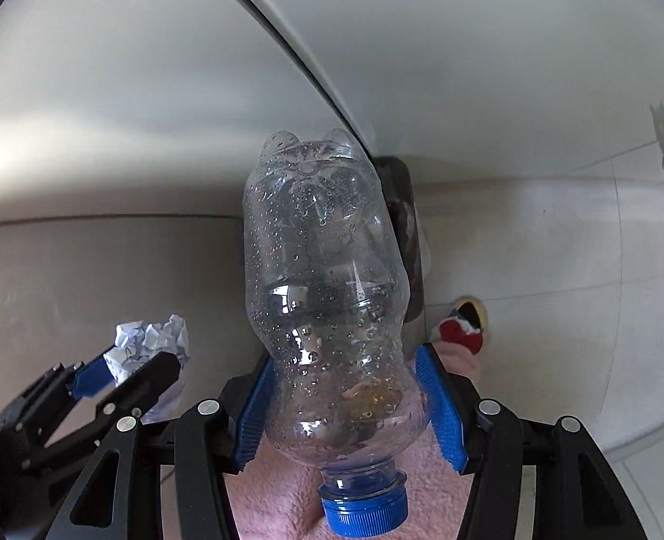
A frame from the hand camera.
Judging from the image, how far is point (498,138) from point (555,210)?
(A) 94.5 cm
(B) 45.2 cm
(B)
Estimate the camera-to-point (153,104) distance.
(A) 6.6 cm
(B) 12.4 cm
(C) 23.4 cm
(B)
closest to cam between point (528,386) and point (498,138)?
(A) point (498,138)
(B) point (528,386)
(A)
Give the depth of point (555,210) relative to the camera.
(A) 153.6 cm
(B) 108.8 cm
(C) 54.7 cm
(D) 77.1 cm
(C)
